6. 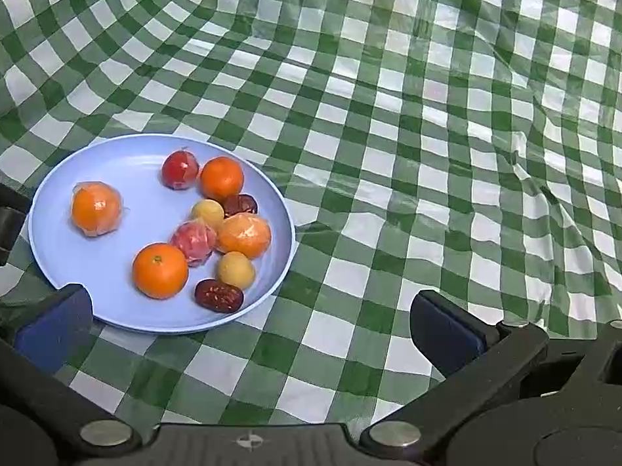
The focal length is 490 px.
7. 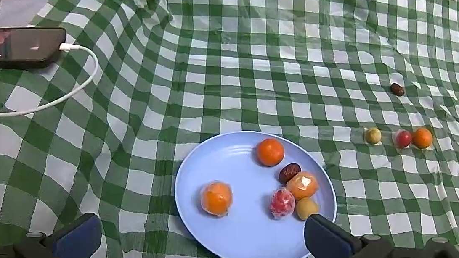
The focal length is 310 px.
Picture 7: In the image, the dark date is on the right.
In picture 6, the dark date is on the left.
